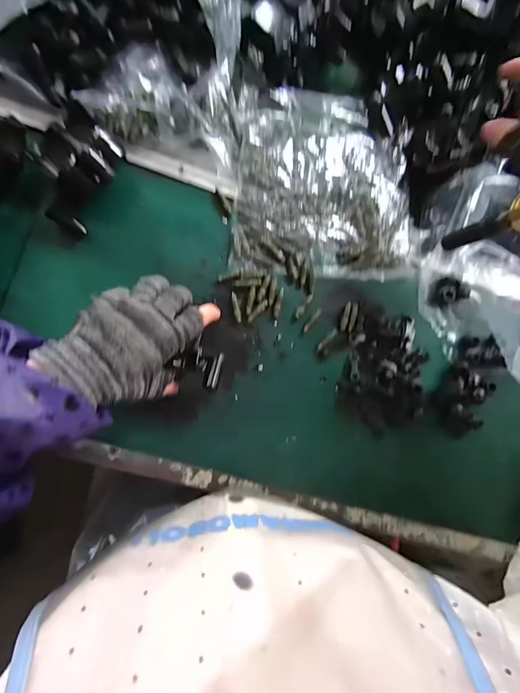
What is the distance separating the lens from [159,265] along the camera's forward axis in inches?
14.05

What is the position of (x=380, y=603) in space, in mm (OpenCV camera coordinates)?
(74, 158, 218)

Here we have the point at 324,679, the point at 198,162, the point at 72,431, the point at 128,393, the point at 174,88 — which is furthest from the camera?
the point at 198,162

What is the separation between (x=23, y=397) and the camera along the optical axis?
20.8 centimetres

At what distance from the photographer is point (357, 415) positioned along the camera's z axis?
14.56 inches

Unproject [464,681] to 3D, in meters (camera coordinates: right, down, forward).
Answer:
(0.105, 0.171, 0.182)

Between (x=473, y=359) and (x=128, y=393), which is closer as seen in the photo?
(x=128, y=393)

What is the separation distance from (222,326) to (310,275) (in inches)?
4.14

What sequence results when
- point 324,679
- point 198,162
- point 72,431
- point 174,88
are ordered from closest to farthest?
point 324,679 < point 72,431 < point 174,88 < point 198,162

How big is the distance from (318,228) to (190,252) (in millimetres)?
133

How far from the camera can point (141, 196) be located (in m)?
0.353

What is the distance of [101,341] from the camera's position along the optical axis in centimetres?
24.9

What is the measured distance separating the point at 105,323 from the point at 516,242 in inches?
17.60

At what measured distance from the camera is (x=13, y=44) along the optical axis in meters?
0.308

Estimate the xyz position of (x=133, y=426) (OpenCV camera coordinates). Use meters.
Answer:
(-0.120, 0.076, 0.336)

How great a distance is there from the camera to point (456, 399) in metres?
0.383

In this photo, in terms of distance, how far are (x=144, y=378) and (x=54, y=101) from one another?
0.887ft

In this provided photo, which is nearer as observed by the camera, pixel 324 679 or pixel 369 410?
pixel 324 679

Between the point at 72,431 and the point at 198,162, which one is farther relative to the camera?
the point at 198,162

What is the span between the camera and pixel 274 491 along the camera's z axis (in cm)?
35.4

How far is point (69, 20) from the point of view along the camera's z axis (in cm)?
31.7

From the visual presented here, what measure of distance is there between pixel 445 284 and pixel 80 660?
431 mm

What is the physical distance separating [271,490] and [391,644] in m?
0.169
